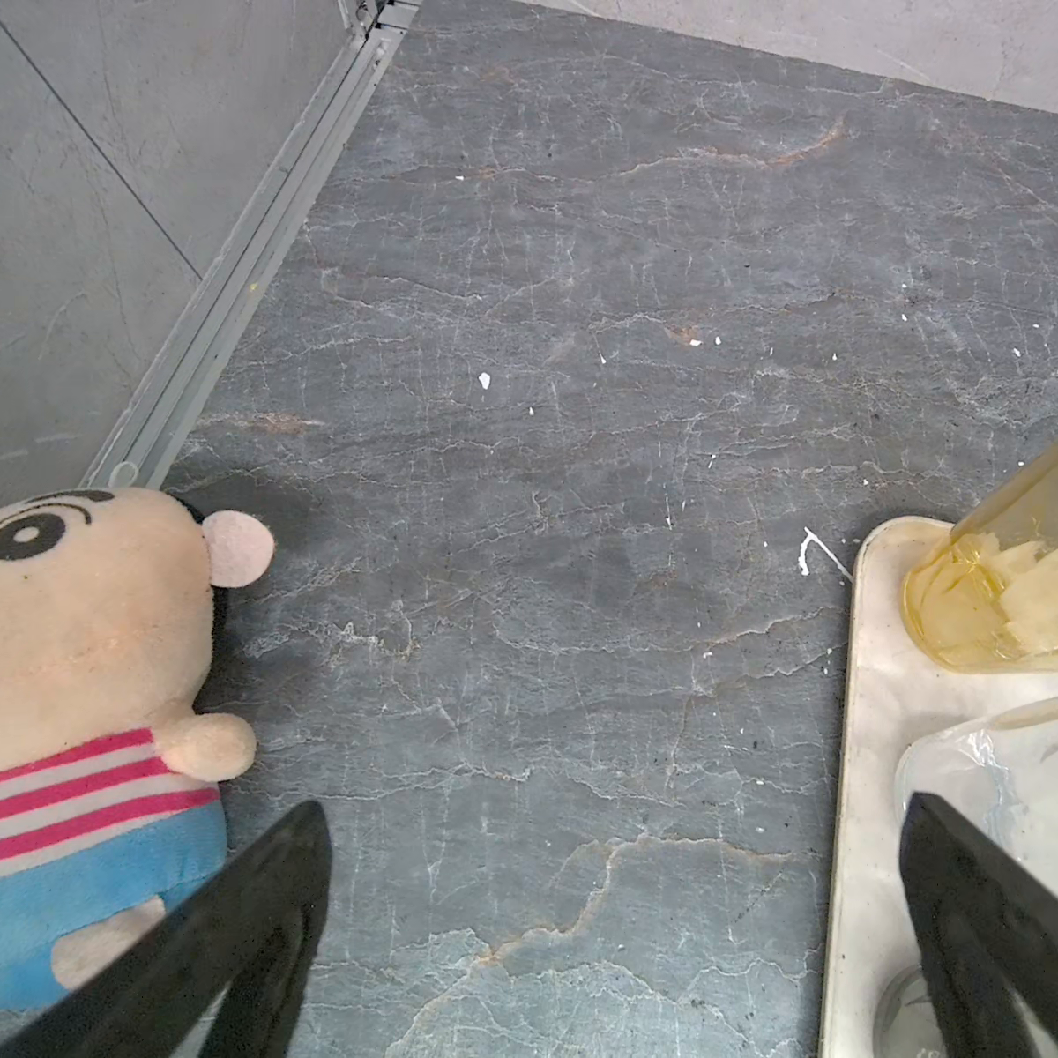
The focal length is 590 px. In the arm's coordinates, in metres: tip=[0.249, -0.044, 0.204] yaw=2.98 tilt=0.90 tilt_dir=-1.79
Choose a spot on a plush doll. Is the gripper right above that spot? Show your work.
Plush doll: pixel (18, 666)
Going straight down, the gripper lands at: (590, 812)
Gap right in the picture ≈ -0.196 m
Gap up in the picture ≈ 0.044 m
Picture right, in the arm's axes = (cos(yaw), sin(yaw)) = (cos(2.98), sin(2.98)) = (-0.987, 0.161)
Picture up, in the arm's axes = (-sin(yaw), cos(yaw)) = (-0.161, -0.987)
Move = gap right × picture right + gap up × picture up = -0.196 × (-0.987, 0.161) + 0.044 × (-0.161, -0.987) = (0.186, -0.075) m
Target = tip + move = (0.249, -0.044) + (0.186, -0.075) = (0.435, -0.119) m
Distance to move = √(0.186² + (-0.075)²) = 0.201 m
Lined up (within 0.02 m)? 0.201 ≥ 0.02, so no
